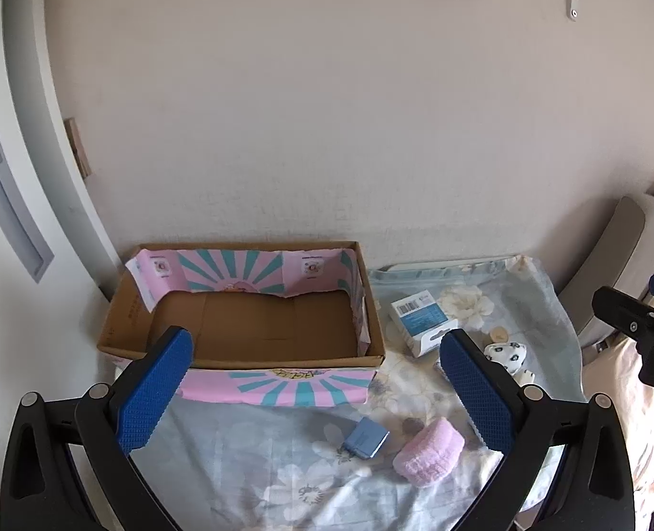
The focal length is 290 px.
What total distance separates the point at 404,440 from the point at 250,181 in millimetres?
357

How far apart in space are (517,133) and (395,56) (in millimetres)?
228

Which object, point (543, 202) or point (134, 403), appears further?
point (543, 202)

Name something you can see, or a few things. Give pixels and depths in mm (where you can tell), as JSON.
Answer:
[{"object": "white cabinet door", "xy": [7, 193]}, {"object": "pink fluffy sock roll", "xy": [429, 453]}, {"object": "empty cardboard box", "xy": [246, 327], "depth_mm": 403}, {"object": "small blue box", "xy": [366, 439], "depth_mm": 284}]

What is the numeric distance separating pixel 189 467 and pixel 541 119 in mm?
673

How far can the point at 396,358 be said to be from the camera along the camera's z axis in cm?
37.9

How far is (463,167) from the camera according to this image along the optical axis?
0.366m

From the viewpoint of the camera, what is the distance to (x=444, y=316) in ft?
1.348

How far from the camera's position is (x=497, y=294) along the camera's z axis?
47.1 cm

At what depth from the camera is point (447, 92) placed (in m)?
0.283

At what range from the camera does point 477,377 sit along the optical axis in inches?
3.04

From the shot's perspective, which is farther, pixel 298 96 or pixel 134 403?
pixel 298 96

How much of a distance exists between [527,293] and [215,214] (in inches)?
20.88

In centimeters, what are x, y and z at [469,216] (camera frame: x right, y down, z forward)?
(23.2, -7.9, 43.1)

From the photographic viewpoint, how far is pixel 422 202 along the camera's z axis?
1.308ft

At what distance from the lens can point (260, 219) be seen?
1.193 feet

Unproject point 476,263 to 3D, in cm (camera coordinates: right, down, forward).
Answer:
(28.2, -0.3, 50.1)

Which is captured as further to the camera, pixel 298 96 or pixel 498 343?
pixel 498 343
